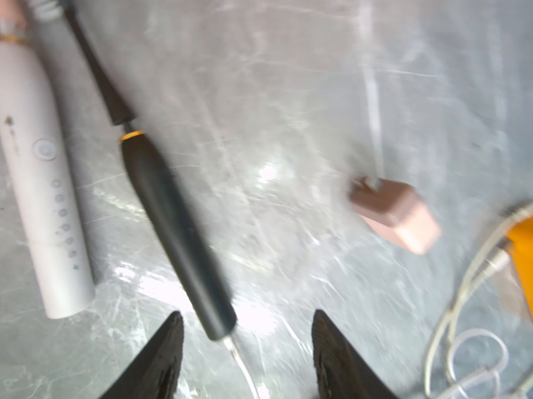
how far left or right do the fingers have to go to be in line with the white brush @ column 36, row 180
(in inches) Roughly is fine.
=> Left by 4 inches.
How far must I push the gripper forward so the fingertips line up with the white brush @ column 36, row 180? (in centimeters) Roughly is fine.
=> Around 4 centimeters.
